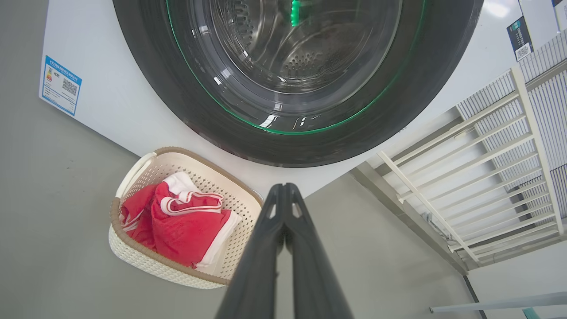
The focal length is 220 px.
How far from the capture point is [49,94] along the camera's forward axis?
39.8cm

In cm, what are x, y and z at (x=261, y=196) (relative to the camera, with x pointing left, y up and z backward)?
(5.7, -7.5, -55.7)

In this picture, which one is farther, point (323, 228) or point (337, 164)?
point (323, 228)

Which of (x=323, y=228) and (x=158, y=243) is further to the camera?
(x=323, y=228)

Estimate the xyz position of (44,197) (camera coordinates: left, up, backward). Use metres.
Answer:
(0.420, -0.053, -0.354)

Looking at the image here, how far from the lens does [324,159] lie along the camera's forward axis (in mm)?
431

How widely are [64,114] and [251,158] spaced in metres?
0.407

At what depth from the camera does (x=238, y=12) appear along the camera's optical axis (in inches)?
13.55

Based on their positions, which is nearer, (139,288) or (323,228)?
(139,288)

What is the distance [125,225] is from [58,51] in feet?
1.068

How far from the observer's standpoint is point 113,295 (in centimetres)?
36.8

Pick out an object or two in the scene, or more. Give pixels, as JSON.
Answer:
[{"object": "drum", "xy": [301, 66]}]

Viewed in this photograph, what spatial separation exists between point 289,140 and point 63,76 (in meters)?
0.437

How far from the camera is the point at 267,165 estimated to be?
19.45 inches

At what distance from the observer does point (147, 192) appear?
415 mm

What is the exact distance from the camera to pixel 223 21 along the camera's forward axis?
34.7cm

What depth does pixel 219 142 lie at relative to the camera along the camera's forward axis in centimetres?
43.7

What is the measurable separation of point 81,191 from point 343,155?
51.5 cm
